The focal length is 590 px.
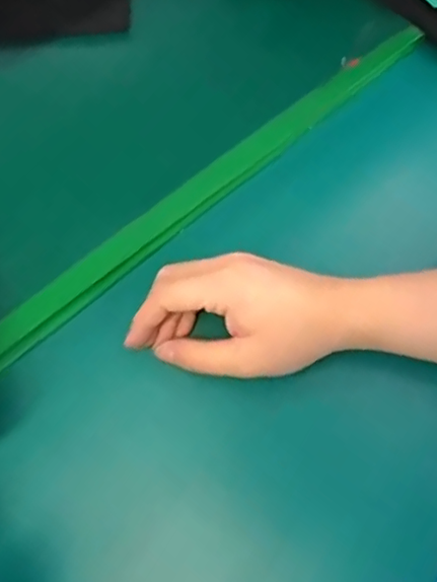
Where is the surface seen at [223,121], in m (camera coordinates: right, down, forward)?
(0.005, -0.162, 0.540)

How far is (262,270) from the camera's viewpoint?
0.392 metres

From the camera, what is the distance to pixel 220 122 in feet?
1.769

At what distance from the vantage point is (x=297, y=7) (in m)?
0.520

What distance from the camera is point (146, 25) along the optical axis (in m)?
0.529

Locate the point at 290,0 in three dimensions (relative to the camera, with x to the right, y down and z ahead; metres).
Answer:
(0.069, -0.282, 0.520)

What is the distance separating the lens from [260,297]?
388 mm

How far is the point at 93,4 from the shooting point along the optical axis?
1.719 feet

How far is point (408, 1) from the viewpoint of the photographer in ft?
1.594

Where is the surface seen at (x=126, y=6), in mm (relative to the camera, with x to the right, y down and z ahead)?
(-90, -271, 527)

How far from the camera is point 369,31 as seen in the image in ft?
1.675

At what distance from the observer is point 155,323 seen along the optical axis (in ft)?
1.316
